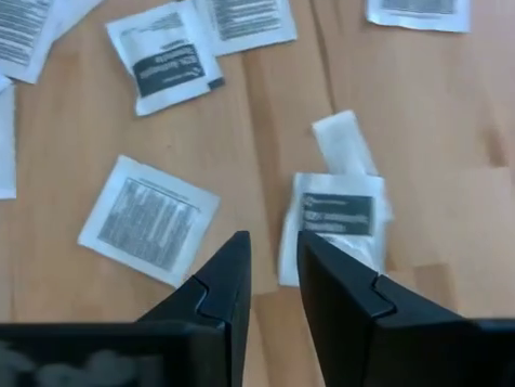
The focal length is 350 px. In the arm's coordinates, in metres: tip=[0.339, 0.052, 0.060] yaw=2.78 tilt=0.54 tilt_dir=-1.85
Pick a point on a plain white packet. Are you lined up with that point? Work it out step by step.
Plain white packet: at (153, 214)
Where the gripper would land: (276, 250)
Offset right in the image ~ -0.062 m
Offset up in the image ~ 0.017 m
Image right, in the arm's axes = (cos(yaw), sin(yaw)) = (cos(2.78), sin(2.78)) = (-0.935, 0.354)
Image up, in the arm's axes = (-sin(yaw), cos(yaw)) = (-0.354, -0.935)
Move = offset right * image right + offset up * image up = -0.062 * (-0.935, 0.354) + 0.017 * (-0.354, -0.935) = (0.052, -0.038) m
Target = tip + move = (0.339, 0.052) + (0.052, -0.038) = (0.391, 0.014) m
Distance to move = sqrt(0.052**2 + (-0.038)**2) = 0.064 m
Lined up (within 0.02 m)? 0.064 >= 0.02, so no
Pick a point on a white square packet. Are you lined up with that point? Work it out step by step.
White square packet: at (10, 25)
Where the gripper would land: (276, 250)
Offset right in the image ~ -0.146 m
Offset up in the image ~ 0.121 m
Image right, in the arm's axes = (cos(yaw), sin(yaw)) = (cos(2.78), sin(2.78)) = (-0.935, 0.354)
Image up, in the arm's axes = (-sin(yaw), cos(yaw)) = (-0.354, -0.935)
Move = offset right * image right + offset up * image up = -0.146 * (-0.935, 0.354) + 0.121 * (-0.354, -0.935) = (0.094, -0.165) m
Target = tip + move = (0.339, 0.052) + (0.094, -0.165) = (0.433, -0.113) m
Distance to move = sqrt(0.094**2 + (-0.165)**2) = 0.190 m
Lined up (within 0.02 m)? 0.190 >= 0.02, so no
